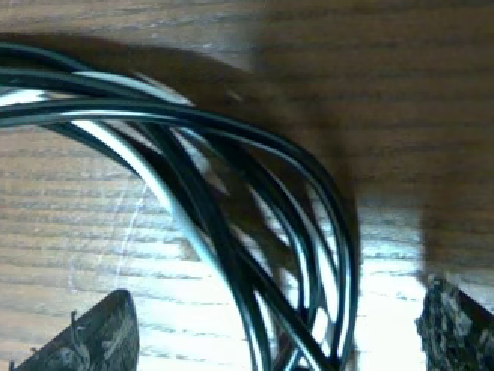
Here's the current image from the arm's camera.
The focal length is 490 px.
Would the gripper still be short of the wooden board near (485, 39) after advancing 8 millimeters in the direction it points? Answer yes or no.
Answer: yes
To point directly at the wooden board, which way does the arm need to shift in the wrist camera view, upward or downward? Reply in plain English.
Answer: Head up to aim at the wooden board.
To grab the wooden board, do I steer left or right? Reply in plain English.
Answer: Right for the wooden board.
